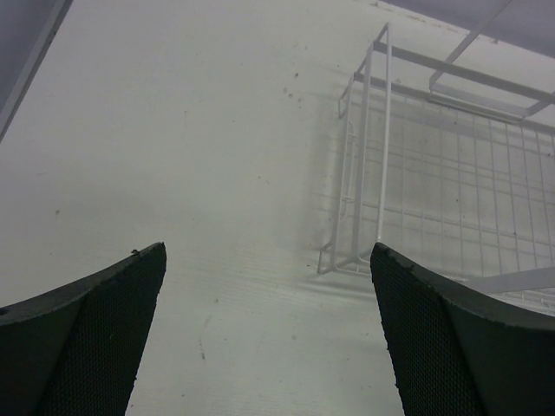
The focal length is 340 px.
Depth to the point at (x=372, y=185), please. Answer in a sentence.
The point at (x=372, y=185) has a depth from the camera of 0.448 m.
Please compare the point at (x=388, y=82) and the point at (x=90, y=288) and say which is nearer to the camera. Answer in a sentence.
In this photo, of the point at (x=388, y=82) and the point at (x=90, y=288), the one closer to the camera is the point at (x=90, y=288).
I'd like the distance from the camera to the point at (x=310, y=23). Answer in a sentence.
Looking through the camera, the point at (x=310, y=23) is about 0.515 m away.
Report the depth value at the point at (x=216, y=29). Answer in a sentence.
The range from the camera to the point at (x=216, y=29) is 0.473 m.
